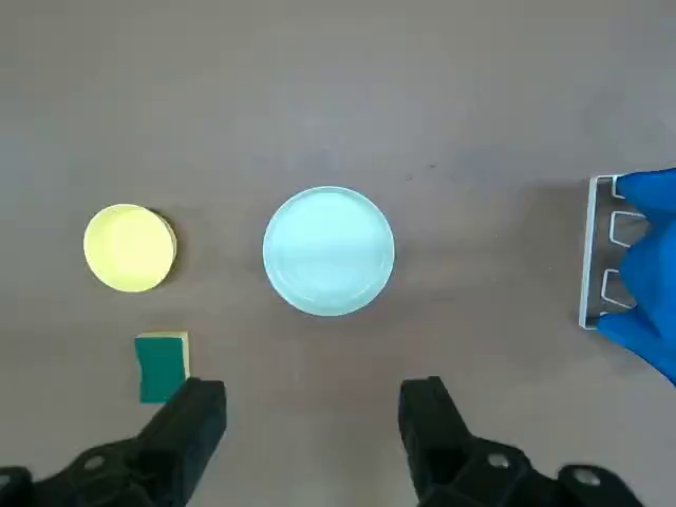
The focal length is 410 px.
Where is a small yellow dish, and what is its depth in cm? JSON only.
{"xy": [130, 242], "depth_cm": 57.9}
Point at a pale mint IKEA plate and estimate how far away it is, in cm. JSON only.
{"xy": [330, 240], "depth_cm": 58.6}
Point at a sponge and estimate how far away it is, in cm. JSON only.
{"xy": [163, 351], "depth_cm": 59.3}
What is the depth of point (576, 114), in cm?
56.4
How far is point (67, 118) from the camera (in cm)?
55.2
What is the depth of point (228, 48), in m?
0.541
